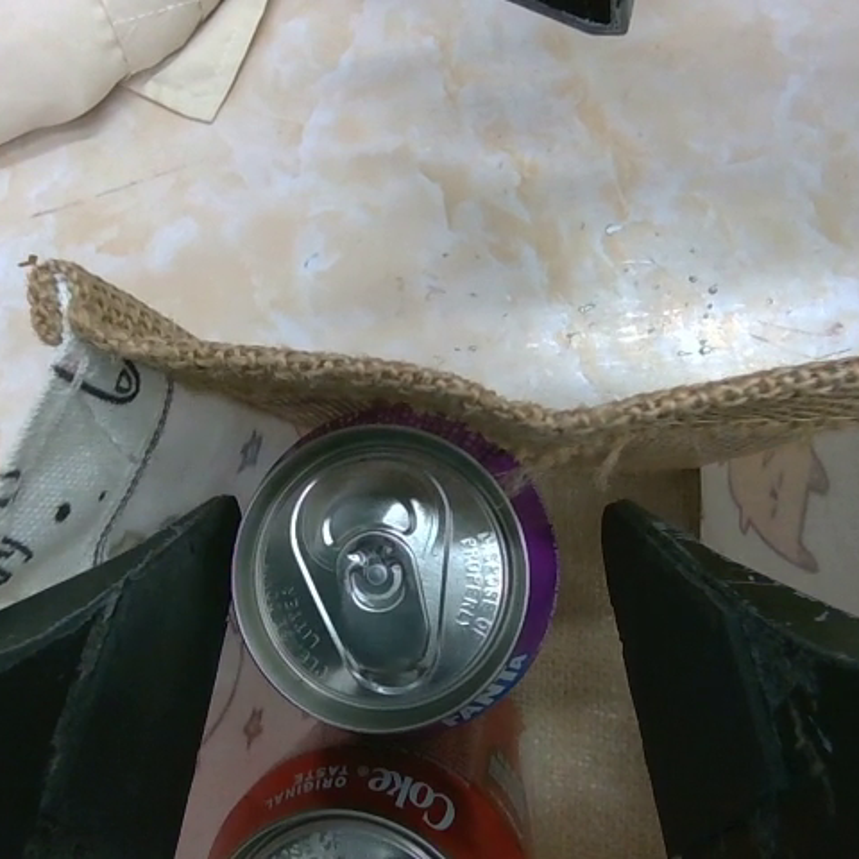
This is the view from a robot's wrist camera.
Operator: Is the red Coke can at (348, 815) less than 2 centimetres from the gripper's fingertips? Yes or no?
Robot: no
Operator: How far are the tips of the gripper jaws from the purple Fanta can at (383, 580) (cm)? Round it. Just the number.
Robot: 3
